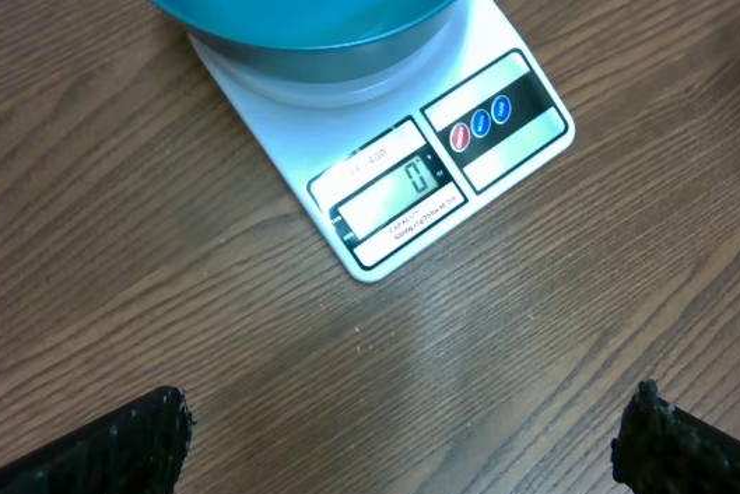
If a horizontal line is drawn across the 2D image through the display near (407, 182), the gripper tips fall below it.
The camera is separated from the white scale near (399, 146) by 9.4 in.
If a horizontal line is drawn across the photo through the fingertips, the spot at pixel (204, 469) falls below it.
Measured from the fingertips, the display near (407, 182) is 6.3 in away.
